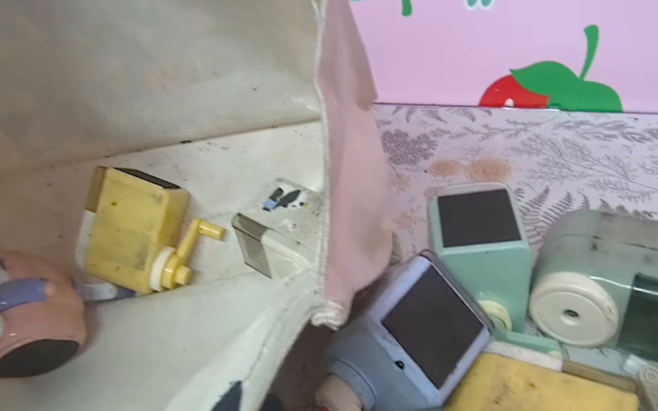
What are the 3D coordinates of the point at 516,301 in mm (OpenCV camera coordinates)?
(113, 54, 280)

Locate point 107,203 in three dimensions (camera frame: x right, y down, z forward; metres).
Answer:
(-0.170, 0.000, 0.376)

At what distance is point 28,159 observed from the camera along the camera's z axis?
0.398m

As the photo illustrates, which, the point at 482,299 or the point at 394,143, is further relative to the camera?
the point at 394,143

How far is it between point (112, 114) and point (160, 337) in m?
0.165

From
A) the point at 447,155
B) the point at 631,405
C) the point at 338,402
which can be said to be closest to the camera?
the point at 631,405

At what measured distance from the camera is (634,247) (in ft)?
0.868

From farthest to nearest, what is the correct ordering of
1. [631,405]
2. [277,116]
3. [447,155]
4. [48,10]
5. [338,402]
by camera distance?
[447,155] → [277,116] → [48,10] → [338,402] → [631,405]

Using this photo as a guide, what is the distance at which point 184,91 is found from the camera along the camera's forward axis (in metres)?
0.380

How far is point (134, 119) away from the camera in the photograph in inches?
15.43

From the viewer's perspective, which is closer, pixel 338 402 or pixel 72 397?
pixel 338 402

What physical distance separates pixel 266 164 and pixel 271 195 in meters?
0.052

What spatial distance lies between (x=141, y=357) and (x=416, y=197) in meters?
0.265

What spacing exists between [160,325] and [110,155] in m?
0.142

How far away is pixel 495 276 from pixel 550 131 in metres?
0.267

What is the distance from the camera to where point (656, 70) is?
482 millimetres

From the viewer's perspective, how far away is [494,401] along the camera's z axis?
0.726 ft

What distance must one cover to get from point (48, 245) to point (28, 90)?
0.130m

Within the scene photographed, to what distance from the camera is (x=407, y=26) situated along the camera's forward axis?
0.595 metres

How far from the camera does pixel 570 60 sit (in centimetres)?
51.8

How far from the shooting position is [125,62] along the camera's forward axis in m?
0.356

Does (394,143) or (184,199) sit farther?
(394,143)

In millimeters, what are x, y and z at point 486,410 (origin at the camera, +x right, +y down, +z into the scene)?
(76, 92, 219)
